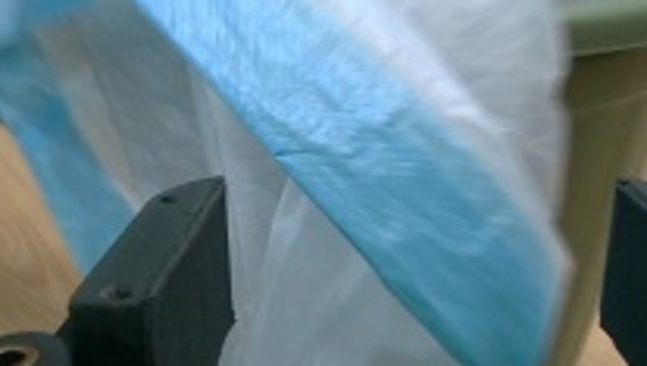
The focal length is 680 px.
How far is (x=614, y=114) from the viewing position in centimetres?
17.9

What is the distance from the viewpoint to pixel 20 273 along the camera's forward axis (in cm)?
39.3

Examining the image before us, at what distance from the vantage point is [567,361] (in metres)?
0.268

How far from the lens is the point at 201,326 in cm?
8.8

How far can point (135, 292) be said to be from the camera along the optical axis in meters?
0.071

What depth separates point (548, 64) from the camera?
0.140 metres

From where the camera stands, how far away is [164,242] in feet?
0.271

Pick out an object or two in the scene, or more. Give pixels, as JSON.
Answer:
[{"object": "blue-hemmed bag", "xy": [370, 48]}]

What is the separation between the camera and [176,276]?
0.254ft
